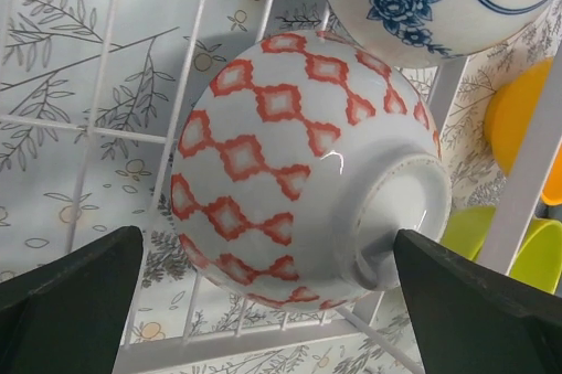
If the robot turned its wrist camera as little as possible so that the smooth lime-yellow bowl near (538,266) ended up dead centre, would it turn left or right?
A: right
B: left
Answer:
A
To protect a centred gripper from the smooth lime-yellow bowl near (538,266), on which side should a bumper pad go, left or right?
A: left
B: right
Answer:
B
